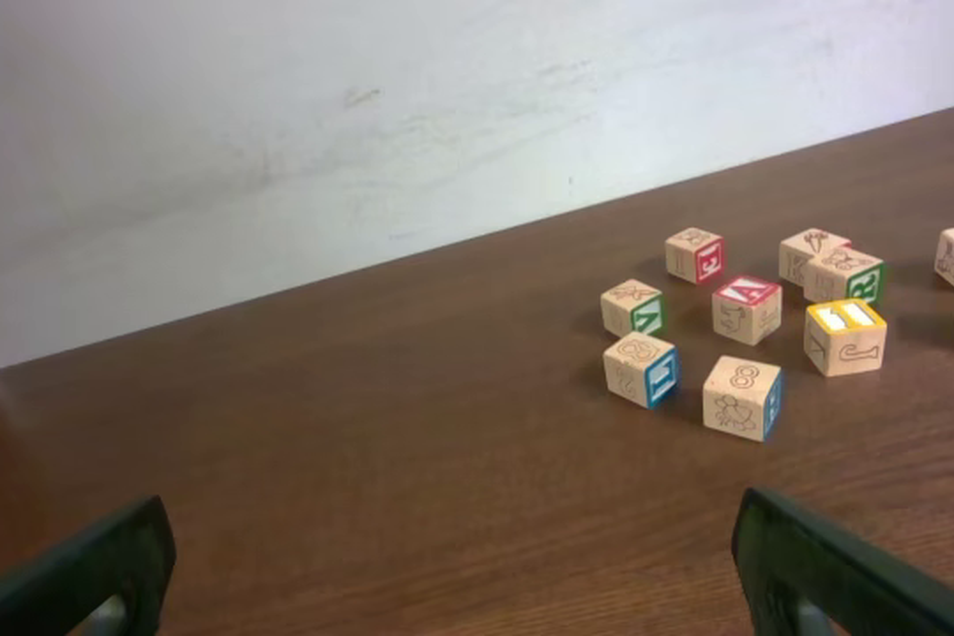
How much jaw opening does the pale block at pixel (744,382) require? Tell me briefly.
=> Around 0.039 meters across.
